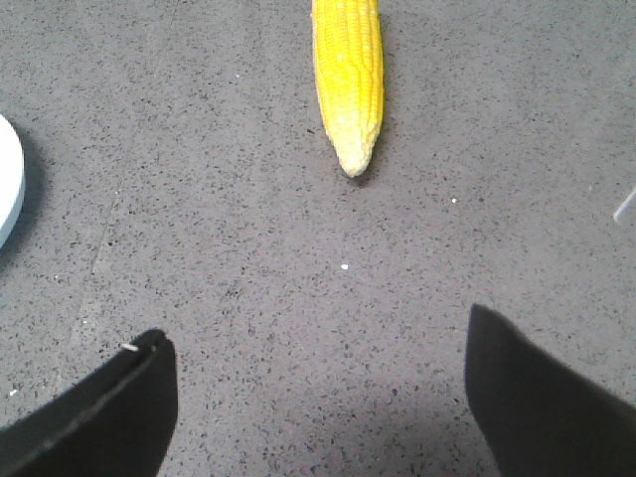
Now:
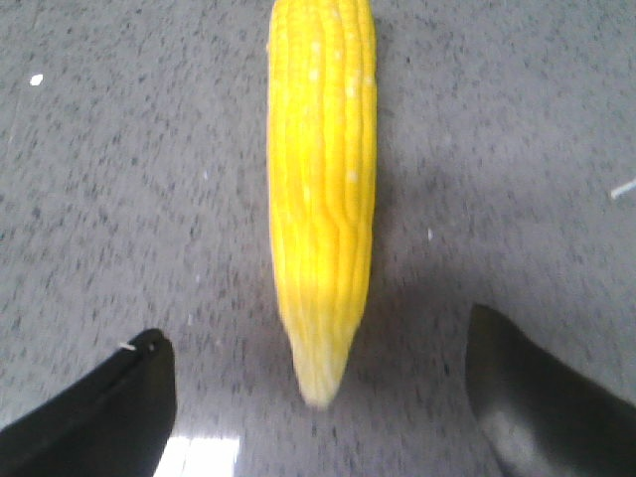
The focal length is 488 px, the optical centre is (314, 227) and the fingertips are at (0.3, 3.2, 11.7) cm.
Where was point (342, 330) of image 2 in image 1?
[366, 126]
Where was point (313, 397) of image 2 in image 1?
[351, 168]
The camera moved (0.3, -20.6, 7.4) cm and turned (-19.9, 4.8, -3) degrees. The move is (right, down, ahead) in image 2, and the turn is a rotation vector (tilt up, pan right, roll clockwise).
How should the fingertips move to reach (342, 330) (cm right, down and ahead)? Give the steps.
Same point in image 1: (366, 126)
Lens distortion: small
With the camera's turn undone = (366, 126) rotated by (19.9, -4.8, 3) degrees = (340, -69)
Parallax in y = -69 - 330 = -399 px
Pixels from centre = -69 - 227 = -296 px
Depth = (focal length * move down - pixels from centre * move ahead) / parallax = (488 * (-20.6) - (-296) * 7.4) / (-399) = (-10052.8 - (-2190.4)) / (-399) = -7862.4 / (-399) = 19.7 cm
Right of the camera = (x - centre x) * depth / focal length = (342 - 314) * 19.7 / 488 = 1.1 cm
Down from the camera = (y - centre y) * depth / focal length = (330 - 227) * 19.7 / 488 = 4.2 cm
From the fingertips = (right, down, depth) - fingertips = (1.1, 4.2, 19.7) - (0.3, 3.2, 11.7) = (0.8, 1.0, 8.0) cm
If I closed now, would that point be between the fingertips? no
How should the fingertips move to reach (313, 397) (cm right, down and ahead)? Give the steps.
Same point in image 1: (351, 168)
Lens distortion: small
With the camera's turn undone = (351, 168) rotated by (19.9, -4.8, 3) degrees = (320, -18)
Parallax in y = -18 - 397 = -415 px
Pixels from centre = -18 - 227 = -245 px
Depth = (focal length * move down - pixels from centre * move ahead) / parallax = (488 * (-20.6) - (-245) * 7.4) / (-415) = (-10052.8 - (-1813)) / (-415) = -8239.8 / (-415) = 19.9 cm
Right of the camera = (x - centre x) * depth / focal length = (313 - 314) * 19.9 / 488 = 0.0 cm
Down from the camera = (y - centre y) * depth / focal length = (397 - 227) * 19.9 / 488 = 6.9 cm
From the fingertips = (right, down, depth) - fingertips = (0.0, 6.9, 19.9) - (0.3, 3.2, 11.7) = (-0.3, 3.7, 8.2) cm
If I closed now, would that point be between the fingertips? no
